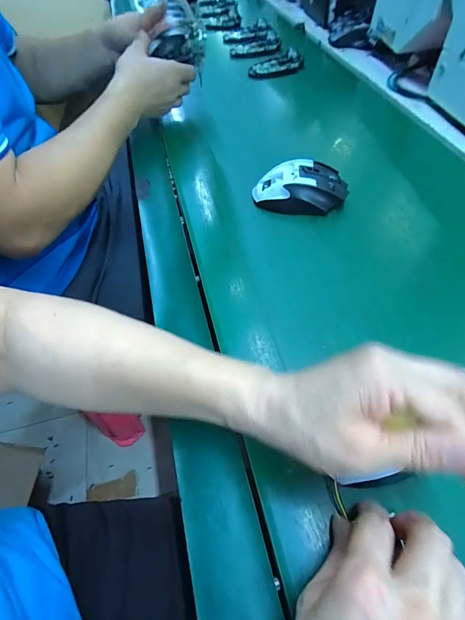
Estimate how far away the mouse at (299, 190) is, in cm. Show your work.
Endpoints: (252, 189), (348, 193)
True span ≈ 12.2 cm
Span in the image = √((348 - 252)² + (193 - 189)²) = 96 px
Focal length ≈ 340 px
Depth = focal length · true span / span in the image = 340 · 12.2 / 96 = 43.2 cm
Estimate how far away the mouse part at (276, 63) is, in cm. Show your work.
Endpoints: (249, 77), (300, 54)
True span ≈ 11.4 cm
Span in the image = √((300 - 249)² + (77 - 54)²) = 56 px
Depth = focal length · true span / span in the image = 340 · 11.4 / 56 = 69.2 cm
